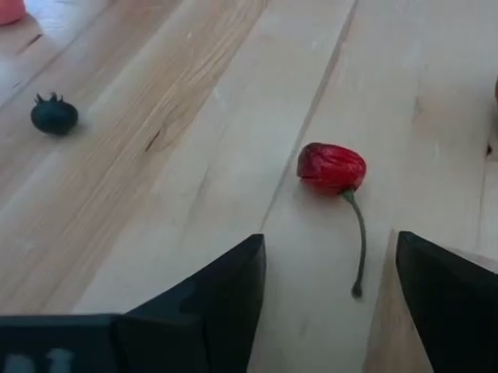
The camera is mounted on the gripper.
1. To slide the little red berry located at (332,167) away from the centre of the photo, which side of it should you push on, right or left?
Left
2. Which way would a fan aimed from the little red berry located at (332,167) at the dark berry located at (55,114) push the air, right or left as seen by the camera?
Left
